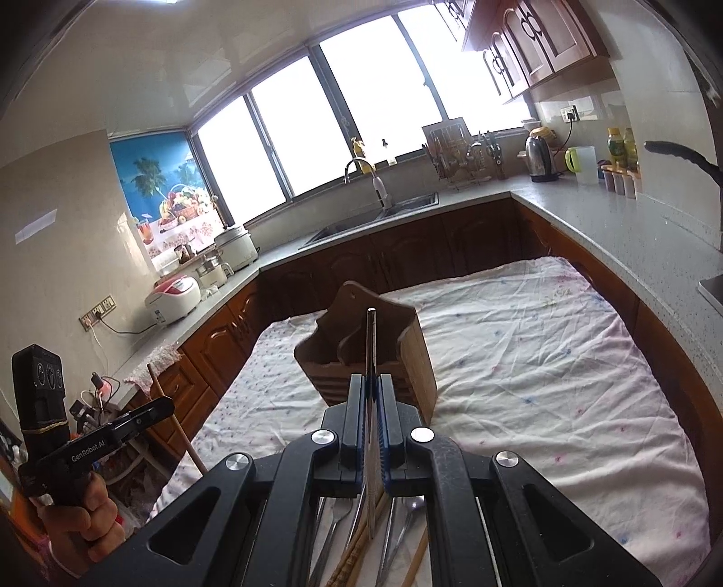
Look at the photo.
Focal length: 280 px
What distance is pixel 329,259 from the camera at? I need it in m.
~1.332m
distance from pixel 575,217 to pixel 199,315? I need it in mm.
~1414mm
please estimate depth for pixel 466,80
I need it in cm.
~122.1cm
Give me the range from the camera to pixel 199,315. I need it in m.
~1.085m
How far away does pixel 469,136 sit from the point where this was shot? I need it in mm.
~1231mm
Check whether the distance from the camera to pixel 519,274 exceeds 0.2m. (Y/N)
Y
